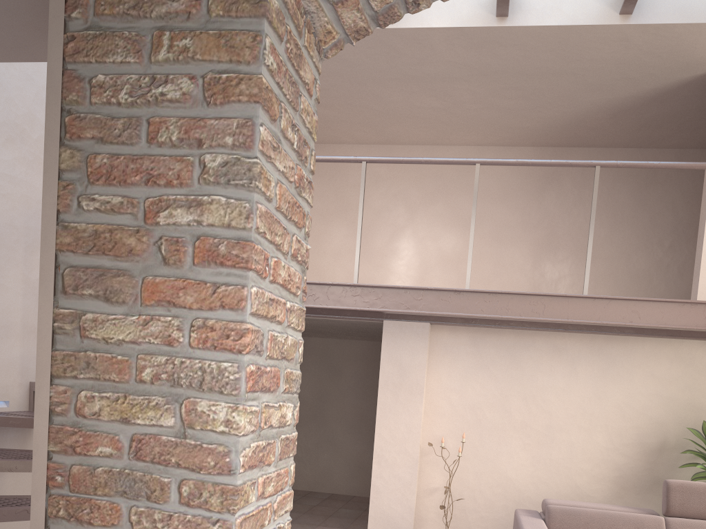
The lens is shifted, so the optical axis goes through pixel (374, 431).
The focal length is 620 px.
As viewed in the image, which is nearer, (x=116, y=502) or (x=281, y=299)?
(x=116, y=502)

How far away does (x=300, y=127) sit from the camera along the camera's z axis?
4.74 feet

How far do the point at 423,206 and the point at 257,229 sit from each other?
6.47m

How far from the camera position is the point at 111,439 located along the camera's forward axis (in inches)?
49.9

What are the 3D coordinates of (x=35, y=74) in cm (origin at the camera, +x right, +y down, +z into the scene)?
(-203, -214, 375)

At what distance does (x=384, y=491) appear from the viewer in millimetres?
5482

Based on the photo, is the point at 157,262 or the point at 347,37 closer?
the point at 157,262

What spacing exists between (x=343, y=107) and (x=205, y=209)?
593 cm

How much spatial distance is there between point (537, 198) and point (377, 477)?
3.85m

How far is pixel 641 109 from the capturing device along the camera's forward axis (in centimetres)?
594

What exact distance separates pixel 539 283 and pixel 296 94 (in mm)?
6138

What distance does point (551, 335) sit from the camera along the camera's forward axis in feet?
17.5

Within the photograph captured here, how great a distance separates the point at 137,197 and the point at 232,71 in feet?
0.98

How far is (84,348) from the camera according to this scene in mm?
1274

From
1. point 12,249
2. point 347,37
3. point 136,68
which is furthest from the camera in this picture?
point 12,249

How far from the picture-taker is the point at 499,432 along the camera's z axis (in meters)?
5.47

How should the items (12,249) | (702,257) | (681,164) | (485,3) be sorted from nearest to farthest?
(12,249)
(681,164)
(485,3)
(702,257)

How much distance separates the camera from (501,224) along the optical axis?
712 cm

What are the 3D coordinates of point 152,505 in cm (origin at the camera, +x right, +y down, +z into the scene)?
(-45, 15, 127)

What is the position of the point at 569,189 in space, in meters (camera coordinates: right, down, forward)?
(2.18, -2.70, 6.98)

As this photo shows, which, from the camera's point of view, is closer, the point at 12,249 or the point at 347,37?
the point at 347,37

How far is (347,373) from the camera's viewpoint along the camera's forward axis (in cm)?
811

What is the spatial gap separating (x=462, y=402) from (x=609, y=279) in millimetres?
2752
